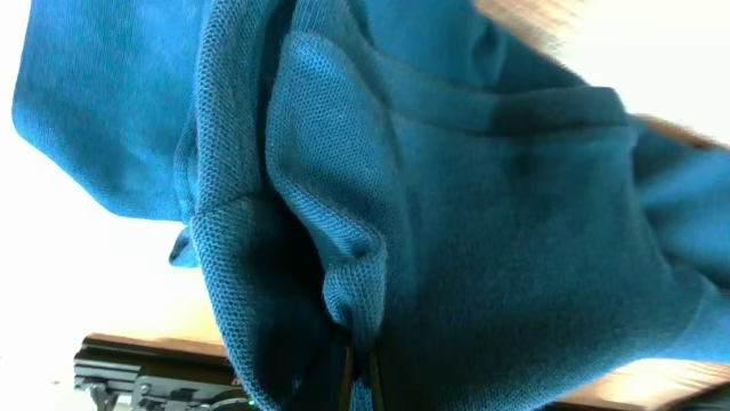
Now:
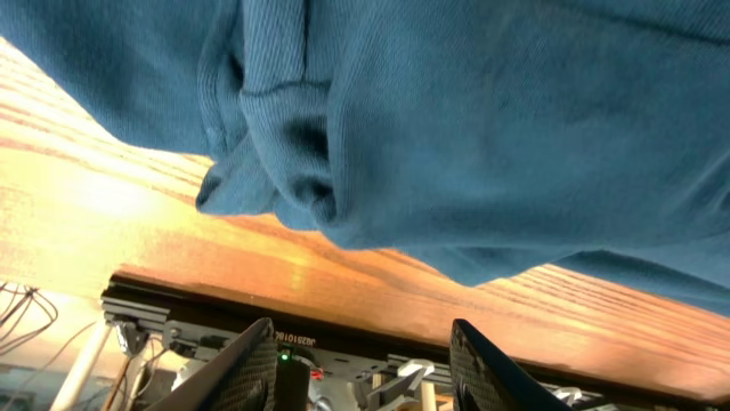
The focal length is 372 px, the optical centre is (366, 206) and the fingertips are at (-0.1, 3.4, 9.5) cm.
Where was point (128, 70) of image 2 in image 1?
[121, 162]
